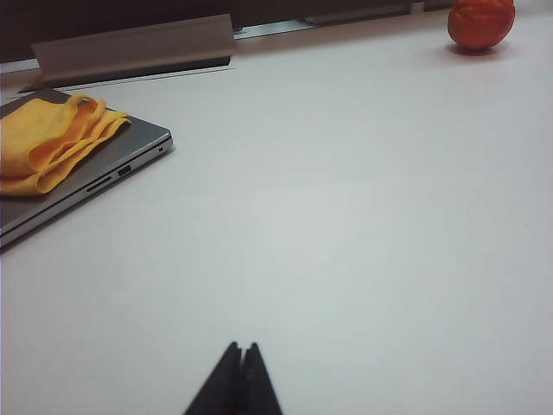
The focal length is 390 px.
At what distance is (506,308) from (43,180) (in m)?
0.377

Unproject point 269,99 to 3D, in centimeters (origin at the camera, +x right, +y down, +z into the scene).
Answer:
(-1.6, -13.5, 49.8)

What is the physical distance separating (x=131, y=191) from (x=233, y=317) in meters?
0.193

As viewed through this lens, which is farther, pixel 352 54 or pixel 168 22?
pixel 168 22

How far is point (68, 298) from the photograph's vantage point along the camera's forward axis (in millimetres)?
281

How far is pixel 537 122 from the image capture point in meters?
0.366

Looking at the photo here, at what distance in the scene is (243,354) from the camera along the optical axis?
0.225 meters

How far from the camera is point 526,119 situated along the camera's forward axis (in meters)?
0.371

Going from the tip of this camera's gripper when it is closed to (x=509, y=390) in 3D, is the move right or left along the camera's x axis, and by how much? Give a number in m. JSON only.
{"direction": "right", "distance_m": 0.119}

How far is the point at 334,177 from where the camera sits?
346 millimetres

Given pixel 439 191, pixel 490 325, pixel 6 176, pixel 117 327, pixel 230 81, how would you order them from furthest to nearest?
1. pixel 230 81
2. pixel 6 176
3. pixel 439 191
4. pixel 117 327
5. pixel 490 325

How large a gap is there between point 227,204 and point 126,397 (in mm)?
166

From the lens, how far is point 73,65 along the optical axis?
0.721 metres

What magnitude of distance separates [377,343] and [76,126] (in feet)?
1.190

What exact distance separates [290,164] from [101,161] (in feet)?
0.612

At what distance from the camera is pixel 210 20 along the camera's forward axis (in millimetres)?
663

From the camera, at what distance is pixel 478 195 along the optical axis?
0.985 ft

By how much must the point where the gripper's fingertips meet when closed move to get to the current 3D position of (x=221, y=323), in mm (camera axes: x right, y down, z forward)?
(-28, 36, 148)

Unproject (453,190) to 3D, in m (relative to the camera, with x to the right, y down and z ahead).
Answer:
(0.135, -0.012, 0.309)

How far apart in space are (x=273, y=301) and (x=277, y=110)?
27.9 cm

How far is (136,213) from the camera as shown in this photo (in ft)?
1.146

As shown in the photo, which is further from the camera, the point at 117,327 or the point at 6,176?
the point at 6,176

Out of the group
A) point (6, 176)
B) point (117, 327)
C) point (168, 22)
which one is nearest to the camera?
point (117, 327)

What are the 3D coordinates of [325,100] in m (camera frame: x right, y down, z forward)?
(0.053, -0.126, 0.471)

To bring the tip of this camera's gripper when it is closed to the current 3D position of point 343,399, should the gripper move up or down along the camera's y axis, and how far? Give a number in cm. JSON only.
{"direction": "down", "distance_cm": 6.0}

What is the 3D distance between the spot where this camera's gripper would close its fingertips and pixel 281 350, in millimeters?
137

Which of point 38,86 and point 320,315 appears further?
point 38,86
